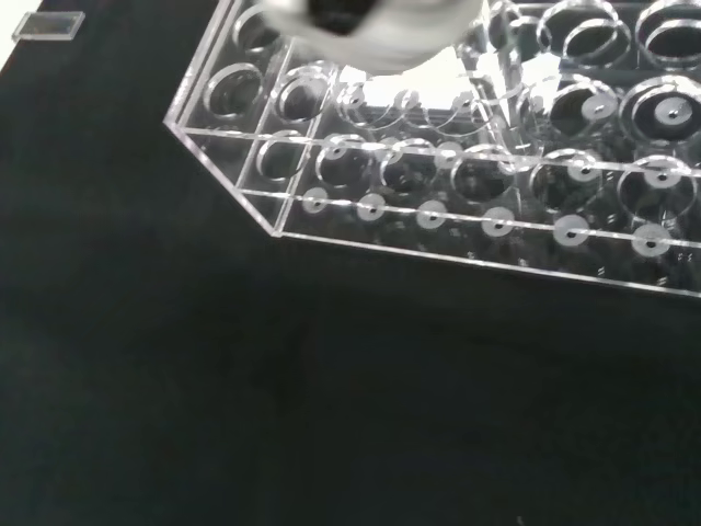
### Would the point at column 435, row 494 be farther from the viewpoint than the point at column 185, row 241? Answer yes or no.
no

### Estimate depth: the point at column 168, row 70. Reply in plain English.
In camera coordinates, the point at column 168, row 70 has a depth of 0.318 m.

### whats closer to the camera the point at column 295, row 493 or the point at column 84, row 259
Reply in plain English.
Between the point at column 84, row 259 and the point at column 295, row 493, the nearer to the camera turns out to be the point at column 295, row 493.

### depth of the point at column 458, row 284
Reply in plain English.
Looking through the camera, the point at column 458, row 284 is about 0.224 m away.

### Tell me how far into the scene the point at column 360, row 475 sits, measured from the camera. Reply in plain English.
From the lens, the point at column 360, row 475 is about 0.208 m away.

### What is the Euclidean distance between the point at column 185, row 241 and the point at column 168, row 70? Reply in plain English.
Measured point to point, the point at column 185, row 241 and the point at column 168, row 70 are 0.098 m apart.

